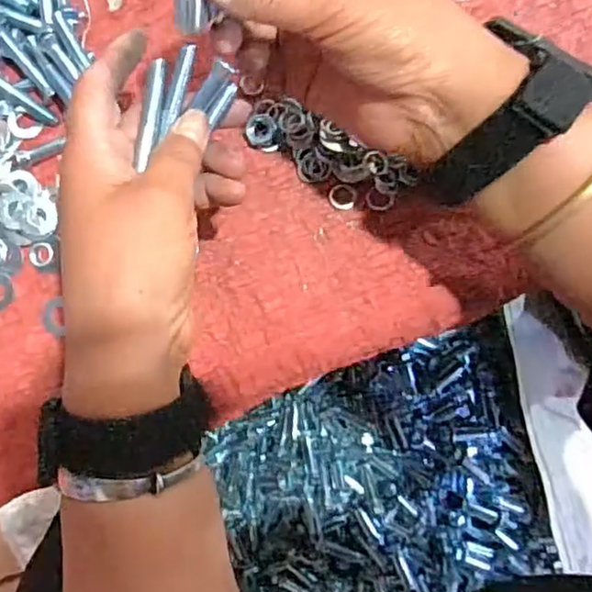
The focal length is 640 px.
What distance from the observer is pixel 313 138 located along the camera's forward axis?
13.53 inches

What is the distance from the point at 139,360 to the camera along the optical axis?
23.1cm

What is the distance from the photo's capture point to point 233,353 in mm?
344

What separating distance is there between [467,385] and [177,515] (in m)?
0.529

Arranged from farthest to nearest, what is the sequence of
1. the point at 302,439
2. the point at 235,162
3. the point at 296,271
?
the point at 302,439 > the point at 296,271 > the point at 235,162

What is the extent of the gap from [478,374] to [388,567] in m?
0.221

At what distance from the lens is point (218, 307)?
1.125ft

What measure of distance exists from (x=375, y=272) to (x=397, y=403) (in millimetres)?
373

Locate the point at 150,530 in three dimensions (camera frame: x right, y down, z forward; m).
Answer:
(-0.056, 0.086, 0.239)

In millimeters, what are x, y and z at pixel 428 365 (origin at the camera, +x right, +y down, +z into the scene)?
(131, 69, 722)

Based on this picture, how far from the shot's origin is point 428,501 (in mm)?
711

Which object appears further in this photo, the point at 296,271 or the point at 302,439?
the point at 302,439

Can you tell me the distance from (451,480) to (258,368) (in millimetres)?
428

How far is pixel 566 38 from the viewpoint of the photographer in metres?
0.360

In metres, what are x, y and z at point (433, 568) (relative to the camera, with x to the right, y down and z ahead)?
(0.130, 0.274, 0.721)

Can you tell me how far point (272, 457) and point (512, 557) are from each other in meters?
0.258

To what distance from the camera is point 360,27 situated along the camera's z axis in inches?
9.66

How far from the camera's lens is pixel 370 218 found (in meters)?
0.353

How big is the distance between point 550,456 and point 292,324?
490 mm

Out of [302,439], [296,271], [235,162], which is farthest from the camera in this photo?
[302,439]

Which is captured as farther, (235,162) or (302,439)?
(302,439)

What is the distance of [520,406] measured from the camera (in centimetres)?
73.6
